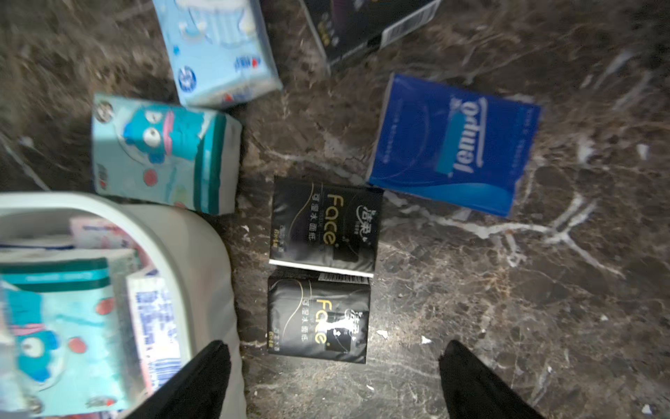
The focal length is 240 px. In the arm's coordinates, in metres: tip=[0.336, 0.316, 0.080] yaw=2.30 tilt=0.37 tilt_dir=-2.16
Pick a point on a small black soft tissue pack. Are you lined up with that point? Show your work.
Small black soft tissue pack: at (319, 318)
Going straight down, the gripper lands at: (340, 297)
Offset right in the image ~ -0.012 m
Offset up in the image ~ -0.013 m
Image right, in the arm's axes = (cos(yaw), sin(yaw)) = (cos(2.30), sin(2.30)) = (-0.666, 0.746)
Image up, in the arm's axes = (-sin(yaw), cos(yaw)) = (-0.746, -0.666)
Move = offset right * image right + offset up * image up = -0.012 * (-0.666, 0.746) + (-0.013) * (-0.746, -0.666) = (0.018, 0.000) m
Target = tip + move = (0.336, 0.316) + (0.018, 0.000) = (0.354, 0.316) m
Distance to move = sqrt(0.018**2 + 0.000**2) = 0.018 m
Lined up (within 0.02 m)? 0.018 < 0.02, so yes
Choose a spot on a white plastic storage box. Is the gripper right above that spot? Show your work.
White plastic storage box: at (202, 254)
Going straight down, the gripper lands at: (340, 297)
Offset right in the image ~ -0.072 m
Offset up in the image ~ 0.026 m
Image right, in the arm's axes = (cos(yaw), sin(yaw)) = (cos(2.30), sin(2.30)) = (-0.666, 0.746)
Image up, in the arm's axes = (-sin(yaw), cos(yaw)) = (-0.746, -0.666)
Move = offset right * image right + offset up * image up = -0.072 * (-0.666, 0.746) + 0.026 * (-0.746, -0.666) = (0.029, -0.071) m
Target = tip + move = (0.336, 0.316) + (0.029, -0.071) = (0.365, 0.245) m
Distance to move = sqrt(0.029**2 + (-0.071)**2) = 0.077 m
Lined up (within 0.02 m)? 0.077 >= 0.02, so no
